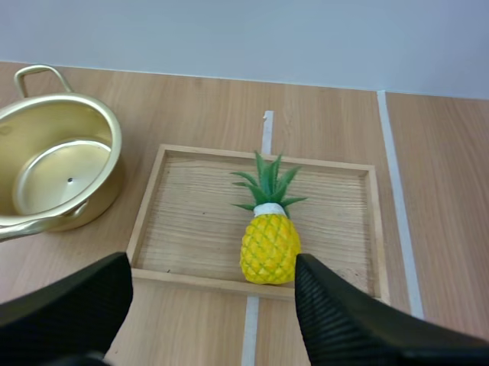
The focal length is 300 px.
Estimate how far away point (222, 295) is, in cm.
30.1
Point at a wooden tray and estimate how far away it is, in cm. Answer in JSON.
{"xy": [189, 229], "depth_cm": 32.6}
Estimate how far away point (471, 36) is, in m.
0.354
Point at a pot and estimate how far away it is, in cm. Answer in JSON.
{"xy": [62, 177], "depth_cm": 35.2}
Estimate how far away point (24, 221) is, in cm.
25.3
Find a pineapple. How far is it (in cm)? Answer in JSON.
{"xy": [270, 243], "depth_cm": 25.9}
